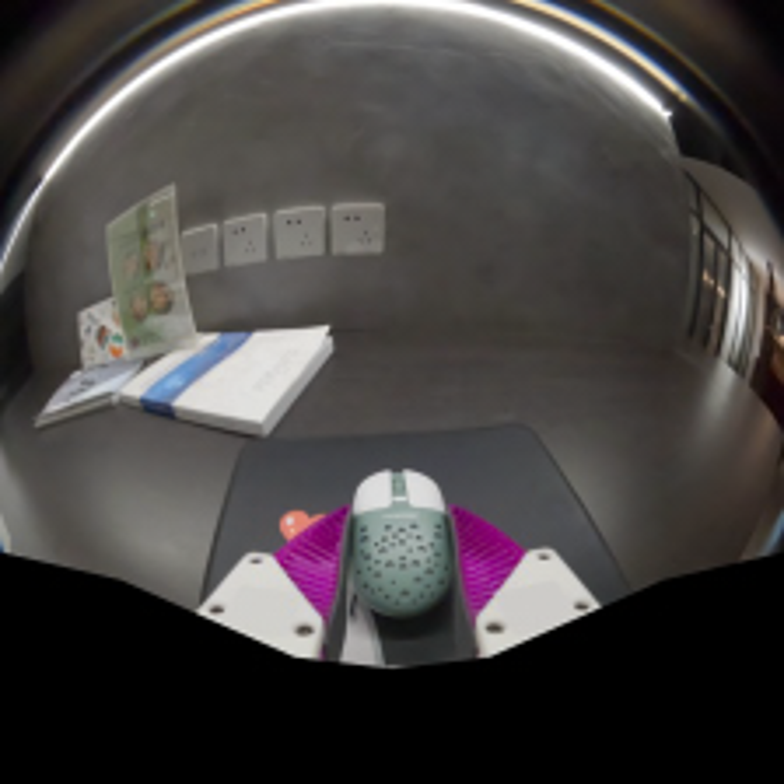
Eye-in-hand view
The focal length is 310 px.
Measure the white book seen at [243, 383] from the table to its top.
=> I'd say 1.4 inches.
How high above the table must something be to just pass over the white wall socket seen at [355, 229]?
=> Its top is 9.0 inches up.
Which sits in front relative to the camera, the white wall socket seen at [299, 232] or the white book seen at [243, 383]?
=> It looks like the white book is nearer.
